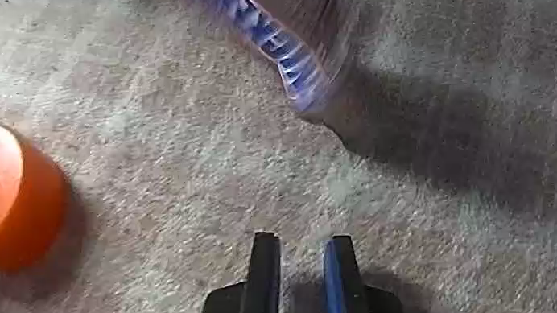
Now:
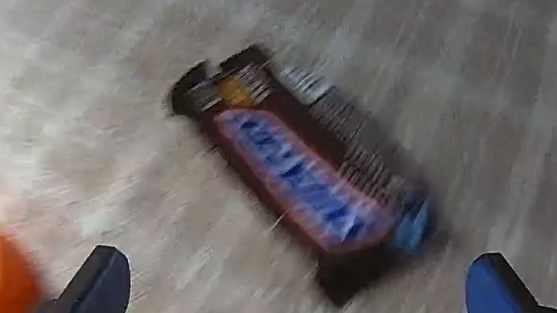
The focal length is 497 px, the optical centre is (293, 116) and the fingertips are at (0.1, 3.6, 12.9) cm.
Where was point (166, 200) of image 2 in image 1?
[179, 92]
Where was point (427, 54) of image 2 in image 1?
out of view
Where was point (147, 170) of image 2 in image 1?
[159, 70]
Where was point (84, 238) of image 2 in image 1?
[108, 137]
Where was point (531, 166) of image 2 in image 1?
[519, 25]
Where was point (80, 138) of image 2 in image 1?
[95, 57]
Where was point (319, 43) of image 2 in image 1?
out of view
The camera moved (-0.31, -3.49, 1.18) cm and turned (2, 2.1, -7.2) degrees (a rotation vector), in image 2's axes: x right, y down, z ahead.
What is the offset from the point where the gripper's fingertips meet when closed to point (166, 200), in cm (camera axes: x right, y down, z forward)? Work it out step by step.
Match in image 1: (179, 92)
Lens distortion: small
Corrected for the turn = (179, 92) rotated by (-2, -2.1, 7.2) degrees = (163, 94)
Shift in y = 94 - 200 = -106 px
Pixels from centre = 94 - 116 = -22 px
Depth = (focal length · move down - pixels from centre · move ahead) / shift = (497 · (-3.49) - (-22) · 1.18) / (-106) = (-1734.53 - (-25.96)) / (-106) = -1708.57 / (-106) = 16.1 cm
Right of the camera ≈ -4.3 cm
Down from the camera ≈ 2.8 cm
Offset = (right, down, depth) - fingertips = (-4.3, 2.8, 16.1) - (0.1, 3.6, 12.9) = (-4.4, -0.8, 3.2) cm
Would closing now pinch that exact spot? no
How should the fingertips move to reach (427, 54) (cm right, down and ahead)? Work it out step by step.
Match in image 1: out of view, so can't triangulate
Depth by eye ≈ 18.1 cm
Right of the camera ≈ 5.0 cm
Down from the camera ≈ -2.4 cm
Offset = (right, down, depth) - fingertips = (5.0, -2.4, 18.1) - (0.1, 3.6, 12.9) = (4.9, -6.0, 5.2) cm
Would closing now pinch that exact spot? no
